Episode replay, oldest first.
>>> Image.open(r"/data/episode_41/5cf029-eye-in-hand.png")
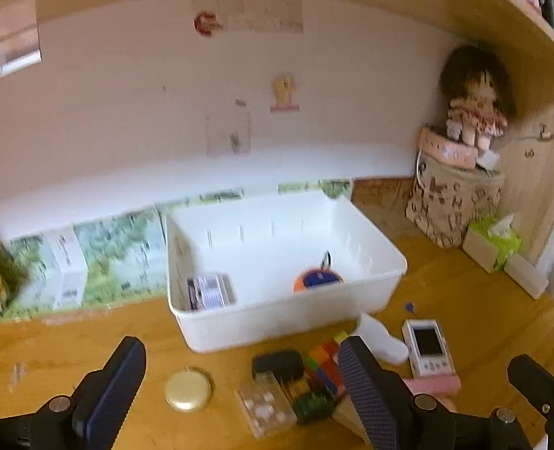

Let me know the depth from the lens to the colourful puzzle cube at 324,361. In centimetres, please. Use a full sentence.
In camera coordinates, the colourful puzzle cube at 324,361 has a depth of 29.6cm.
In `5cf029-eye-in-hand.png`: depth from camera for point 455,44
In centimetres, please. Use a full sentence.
In camera coordinates, point 455,44 has a depth of 50.2cm.
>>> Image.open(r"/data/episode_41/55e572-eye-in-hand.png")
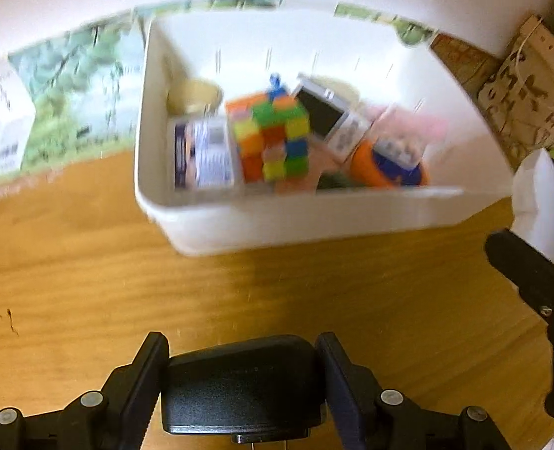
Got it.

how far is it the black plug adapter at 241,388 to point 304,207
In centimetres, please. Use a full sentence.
The actual distance between the black plug adapter at 241,388 and point 304,207 is close to 11.3cm.
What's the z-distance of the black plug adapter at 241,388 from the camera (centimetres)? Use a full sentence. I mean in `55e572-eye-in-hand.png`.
In camera coordinates, the black plug adapter at 241,388 has a depth of 9.1cm.
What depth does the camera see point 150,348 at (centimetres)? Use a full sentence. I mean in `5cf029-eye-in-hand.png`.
The distance from the camera to point 150,348 is 35.6cm.
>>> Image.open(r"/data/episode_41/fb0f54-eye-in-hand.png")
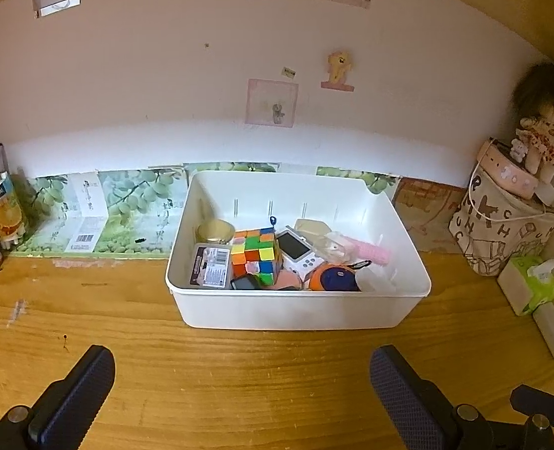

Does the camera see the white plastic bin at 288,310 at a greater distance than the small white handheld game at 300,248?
No.
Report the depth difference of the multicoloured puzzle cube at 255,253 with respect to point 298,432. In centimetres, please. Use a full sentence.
Relative to the camera, the multicoloured puzzle cube at 255,253 is deeper than point 298,432 by 10.8cm.
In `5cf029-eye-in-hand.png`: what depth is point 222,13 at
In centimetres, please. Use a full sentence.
Looking through the camera, point 222,13 is about 36.6cm away.
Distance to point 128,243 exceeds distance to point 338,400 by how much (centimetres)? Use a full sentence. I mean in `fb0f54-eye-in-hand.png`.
Relative to point 338,400, point 128,243 is further back by 15.6cm.
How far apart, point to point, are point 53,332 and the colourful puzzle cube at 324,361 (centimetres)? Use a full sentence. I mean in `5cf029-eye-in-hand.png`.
Between point 53,332 and the colourful puzzle cube at 324,361, the distance is 39.9cm.
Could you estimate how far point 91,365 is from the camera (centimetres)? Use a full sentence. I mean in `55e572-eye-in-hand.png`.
The depth at point 91,365 is 18.3cm.
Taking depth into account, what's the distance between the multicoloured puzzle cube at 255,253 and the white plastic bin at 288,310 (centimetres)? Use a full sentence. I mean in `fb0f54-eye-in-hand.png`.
In the real scene, the multicoloured puzzle cube at 255,253 and the white plastic bin at 288,310 are separated by 8.5cm, point to point.
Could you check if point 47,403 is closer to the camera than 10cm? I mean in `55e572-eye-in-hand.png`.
No.
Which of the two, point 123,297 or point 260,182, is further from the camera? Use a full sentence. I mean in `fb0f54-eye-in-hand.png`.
Between point 123,297 and point 260,182, the more distant from the lens is point 260,182.
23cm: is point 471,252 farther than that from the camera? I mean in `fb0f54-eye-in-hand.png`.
Yes.
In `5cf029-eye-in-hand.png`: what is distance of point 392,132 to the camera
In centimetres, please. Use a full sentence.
The camera sees point 392,132 at a depth of 56.5cm.
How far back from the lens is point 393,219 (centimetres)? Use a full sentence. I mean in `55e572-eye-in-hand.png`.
The distance between the lens and point 393,219 is 23.3cm.
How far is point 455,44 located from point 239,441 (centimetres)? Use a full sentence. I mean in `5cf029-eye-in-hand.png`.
The real-world distance between point 455,44 and point 239,441 is approximately 80.1cm.
